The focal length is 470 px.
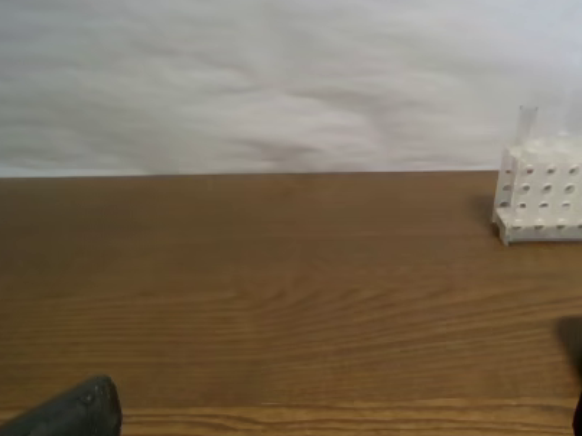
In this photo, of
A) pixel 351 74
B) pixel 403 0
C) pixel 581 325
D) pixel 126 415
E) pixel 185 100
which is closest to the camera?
pixel 126 415

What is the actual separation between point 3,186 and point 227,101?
0.328 metres

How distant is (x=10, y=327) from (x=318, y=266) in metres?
0.261

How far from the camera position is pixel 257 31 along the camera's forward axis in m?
0.576

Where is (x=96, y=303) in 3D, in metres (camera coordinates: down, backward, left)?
(0.075, -0.423, 0.167)

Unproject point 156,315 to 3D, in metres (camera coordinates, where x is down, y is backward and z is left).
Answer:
(0.081, -0.401, 0.110)

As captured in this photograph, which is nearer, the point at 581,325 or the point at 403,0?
the point at 581,325

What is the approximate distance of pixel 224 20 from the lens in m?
0.577

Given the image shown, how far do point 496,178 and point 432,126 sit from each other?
4.31 inches

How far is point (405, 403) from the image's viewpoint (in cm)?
29.6

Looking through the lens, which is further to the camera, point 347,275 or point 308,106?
point 308,106

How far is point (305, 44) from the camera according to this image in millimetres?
572

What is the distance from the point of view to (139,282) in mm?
447

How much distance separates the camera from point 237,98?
24.33 inches

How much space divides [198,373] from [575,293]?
1.039ft

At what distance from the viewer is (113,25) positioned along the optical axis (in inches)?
23.65

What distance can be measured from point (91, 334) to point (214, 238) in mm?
159

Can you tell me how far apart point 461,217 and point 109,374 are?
376 millimetres

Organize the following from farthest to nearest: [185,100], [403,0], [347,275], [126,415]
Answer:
[185,100] → [403,0] → [347,275] → [126,415]

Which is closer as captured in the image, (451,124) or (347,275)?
(347,275)

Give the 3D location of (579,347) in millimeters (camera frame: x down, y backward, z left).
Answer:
(96, -322, -216)

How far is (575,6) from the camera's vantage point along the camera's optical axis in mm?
509

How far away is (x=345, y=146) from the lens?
2.050 feet
